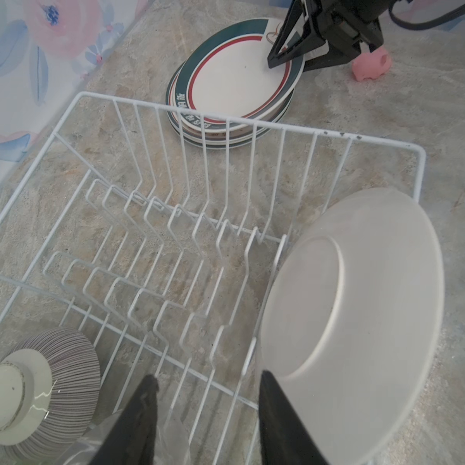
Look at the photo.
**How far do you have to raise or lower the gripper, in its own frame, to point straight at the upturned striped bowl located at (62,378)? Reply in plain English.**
For the arm to point straight at the upturned striped bowl located at (62,378), its up/down shift in gripper coordinates is 120 mm down.

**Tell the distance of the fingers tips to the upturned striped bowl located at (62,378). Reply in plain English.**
The separation between the fingertips and the upturned striped bowl located at (62,378) measures 197 mm.

